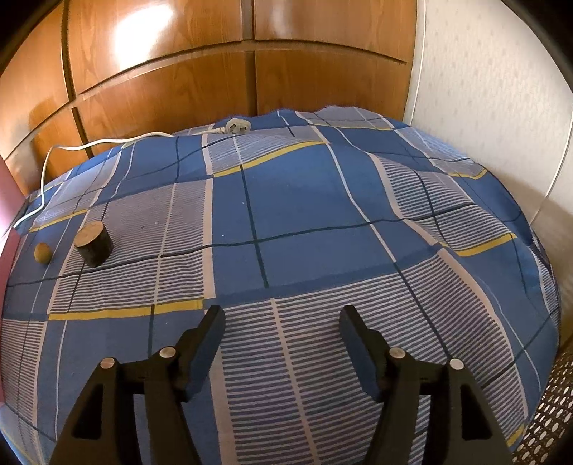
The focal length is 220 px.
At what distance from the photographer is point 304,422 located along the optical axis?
79 mm

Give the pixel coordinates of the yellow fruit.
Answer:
(42, 253)

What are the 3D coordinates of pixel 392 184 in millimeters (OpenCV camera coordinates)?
(106, -62, 185)

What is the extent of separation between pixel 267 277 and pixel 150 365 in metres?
0.090

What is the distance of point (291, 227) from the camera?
16.9cm

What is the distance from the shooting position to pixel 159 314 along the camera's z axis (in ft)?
0.390

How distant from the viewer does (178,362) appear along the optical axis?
0.222 ft

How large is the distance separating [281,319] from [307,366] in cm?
3.0

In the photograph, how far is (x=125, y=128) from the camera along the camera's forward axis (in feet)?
1.023

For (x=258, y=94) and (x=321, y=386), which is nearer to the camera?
(x=321, y=386)

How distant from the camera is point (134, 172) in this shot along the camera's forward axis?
9.52 inches

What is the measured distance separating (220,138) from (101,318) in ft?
0.740

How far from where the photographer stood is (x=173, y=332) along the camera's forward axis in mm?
111

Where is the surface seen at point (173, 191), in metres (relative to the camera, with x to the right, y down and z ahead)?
(-0.113, -0.061, 0.206)

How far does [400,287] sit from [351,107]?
16.73 inches

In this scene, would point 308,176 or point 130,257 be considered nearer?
point 130,257

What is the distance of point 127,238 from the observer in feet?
0.538

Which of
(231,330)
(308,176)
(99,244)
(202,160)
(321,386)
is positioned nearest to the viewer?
(321,386)
